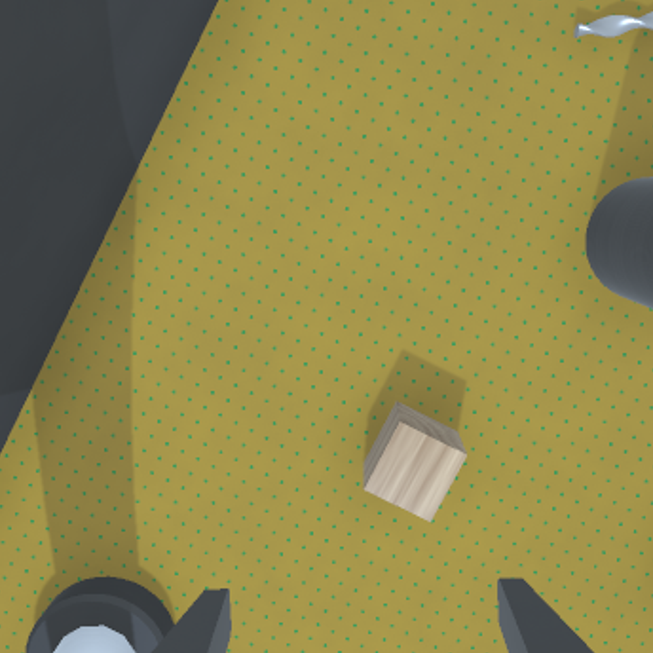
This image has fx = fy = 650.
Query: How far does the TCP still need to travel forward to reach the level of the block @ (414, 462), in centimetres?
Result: around 22 centimetres
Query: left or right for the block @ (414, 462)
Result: right
